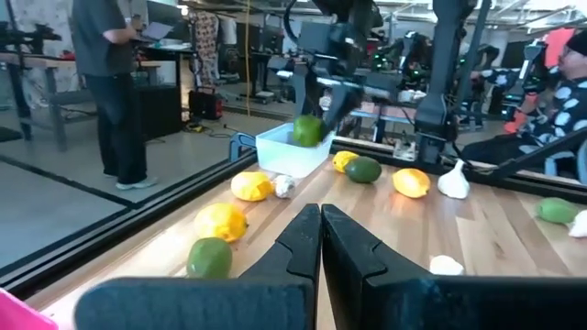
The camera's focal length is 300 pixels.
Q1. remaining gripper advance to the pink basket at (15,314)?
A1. Approx. 6.3 cm

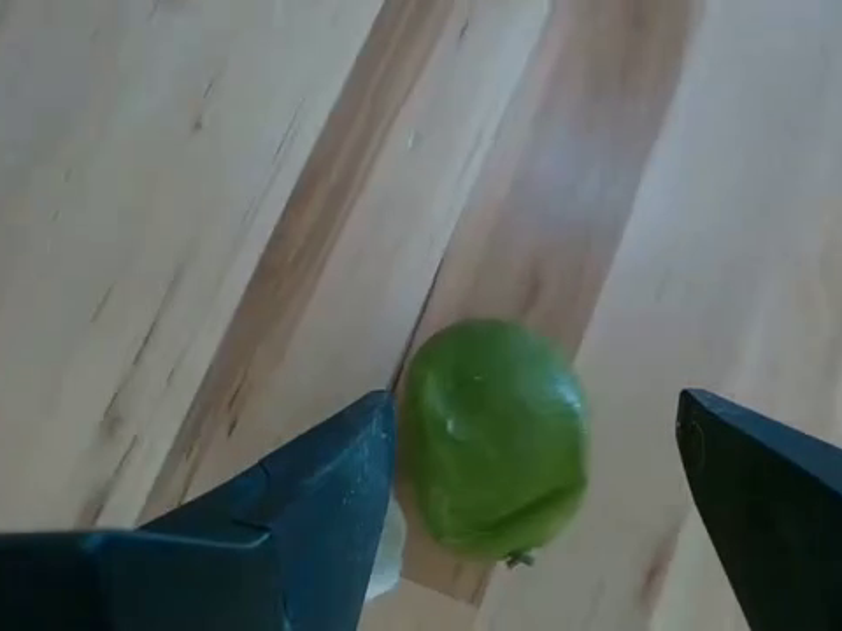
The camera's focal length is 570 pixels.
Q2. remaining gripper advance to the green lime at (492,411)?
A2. Approx. 0.5 cm

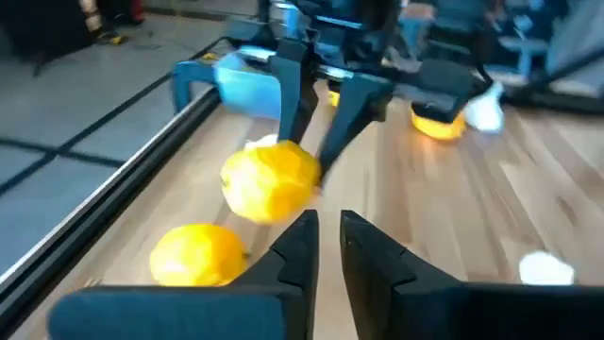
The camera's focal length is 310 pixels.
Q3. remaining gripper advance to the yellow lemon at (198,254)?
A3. Approx. 8.0 cm

